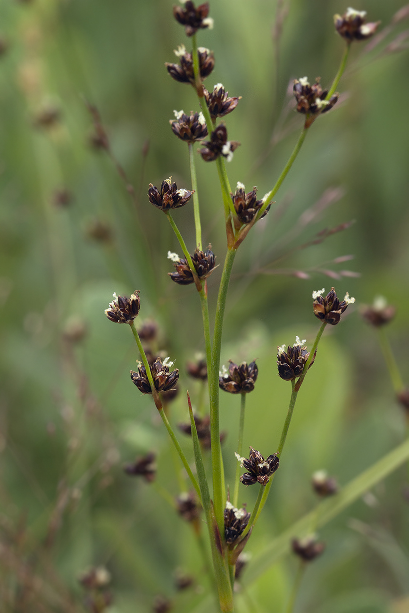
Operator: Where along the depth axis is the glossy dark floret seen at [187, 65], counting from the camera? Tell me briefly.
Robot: It's about 0.148 m away.
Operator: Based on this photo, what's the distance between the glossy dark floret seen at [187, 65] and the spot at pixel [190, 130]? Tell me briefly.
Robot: Close to 0.011 m.
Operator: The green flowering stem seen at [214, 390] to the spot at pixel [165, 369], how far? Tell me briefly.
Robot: Looks like 0.009 m.
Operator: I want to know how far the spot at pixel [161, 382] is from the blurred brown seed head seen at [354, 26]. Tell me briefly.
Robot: The distance is about 0.068 m.
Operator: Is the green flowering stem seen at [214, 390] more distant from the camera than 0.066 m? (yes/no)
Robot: yes
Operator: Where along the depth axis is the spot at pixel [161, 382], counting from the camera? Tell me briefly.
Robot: Maybe 0.150 m.
